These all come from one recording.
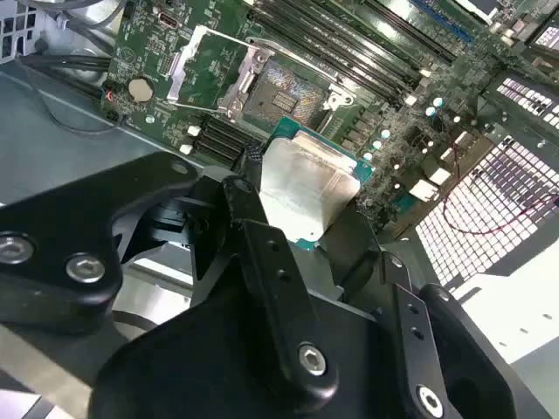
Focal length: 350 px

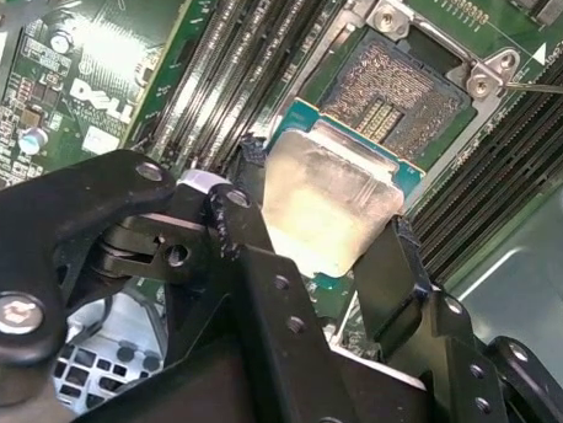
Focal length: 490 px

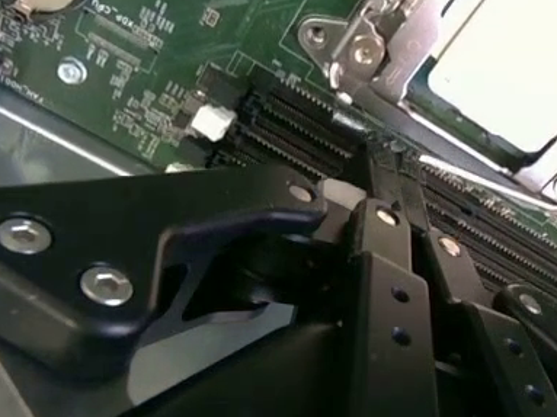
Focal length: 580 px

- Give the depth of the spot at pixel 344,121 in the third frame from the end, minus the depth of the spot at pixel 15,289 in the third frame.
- 24.2 cm
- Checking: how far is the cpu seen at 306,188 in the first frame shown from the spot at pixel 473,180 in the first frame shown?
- ~21.0 cm
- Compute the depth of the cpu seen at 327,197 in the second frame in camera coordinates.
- ~14.3 cm
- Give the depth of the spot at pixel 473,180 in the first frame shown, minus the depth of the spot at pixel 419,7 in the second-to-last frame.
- 10.9 cm
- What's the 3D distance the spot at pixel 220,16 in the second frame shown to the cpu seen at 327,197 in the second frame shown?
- ~8.4 cm
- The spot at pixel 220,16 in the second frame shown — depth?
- ~18.0 cm
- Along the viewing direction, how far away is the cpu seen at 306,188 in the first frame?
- ~14.7 cm
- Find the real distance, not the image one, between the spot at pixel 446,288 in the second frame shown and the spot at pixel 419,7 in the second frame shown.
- ~13.7 cm
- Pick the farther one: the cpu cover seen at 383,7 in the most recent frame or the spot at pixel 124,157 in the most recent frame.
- The spot at pixel 124,157 in the most recent frame
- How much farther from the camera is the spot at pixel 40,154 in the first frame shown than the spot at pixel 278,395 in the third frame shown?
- 16.7 cm
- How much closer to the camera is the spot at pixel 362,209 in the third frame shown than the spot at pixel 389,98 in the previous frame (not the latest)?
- 7.8 cm
